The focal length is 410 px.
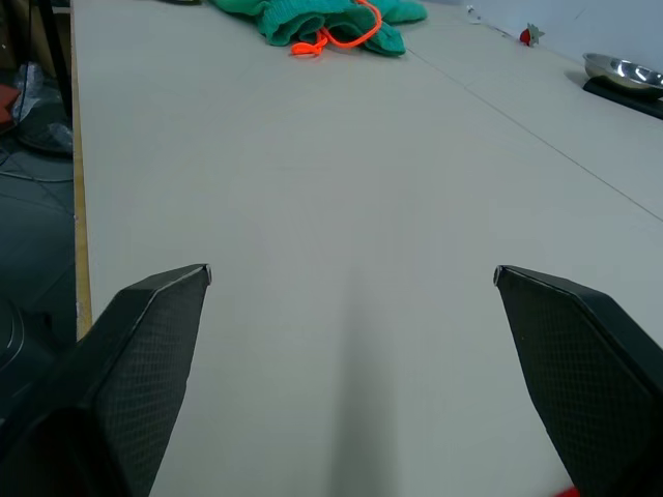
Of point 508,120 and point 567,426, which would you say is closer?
point 567,426

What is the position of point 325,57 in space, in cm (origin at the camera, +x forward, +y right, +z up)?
(43.3, -0.8, 20.2)

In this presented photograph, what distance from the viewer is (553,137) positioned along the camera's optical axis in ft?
1.270

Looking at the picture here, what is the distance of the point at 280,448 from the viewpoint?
0.402 feet

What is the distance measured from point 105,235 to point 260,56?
28.4cm

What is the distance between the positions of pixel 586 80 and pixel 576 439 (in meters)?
0.725

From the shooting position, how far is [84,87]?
29.1cm

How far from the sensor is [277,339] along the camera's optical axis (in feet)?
0.500

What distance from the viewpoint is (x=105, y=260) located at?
0.556 feet

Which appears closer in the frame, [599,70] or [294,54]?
[294,54]

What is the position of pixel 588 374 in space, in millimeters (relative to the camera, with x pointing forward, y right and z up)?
(66, 42, -21)

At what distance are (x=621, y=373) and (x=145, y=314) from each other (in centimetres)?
7.5

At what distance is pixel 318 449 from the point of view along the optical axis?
0.414 feet

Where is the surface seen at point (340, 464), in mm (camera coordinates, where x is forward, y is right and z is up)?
(124, 2, -68)

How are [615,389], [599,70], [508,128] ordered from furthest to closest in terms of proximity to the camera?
1. [599,70]
2. [508,128]
3. [615,389]

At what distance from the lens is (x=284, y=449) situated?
123 mm

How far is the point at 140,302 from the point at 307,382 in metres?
0.086

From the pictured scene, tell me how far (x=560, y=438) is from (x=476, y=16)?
39.91 inches

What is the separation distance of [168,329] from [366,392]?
0.090 meters

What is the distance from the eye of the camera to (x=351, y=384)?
0.146 metres

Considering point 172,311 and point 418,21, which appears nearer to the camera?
point 172,311

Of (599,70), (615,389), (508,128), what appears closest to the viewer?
(615,389)

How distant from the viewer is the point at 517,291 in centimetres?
9.4
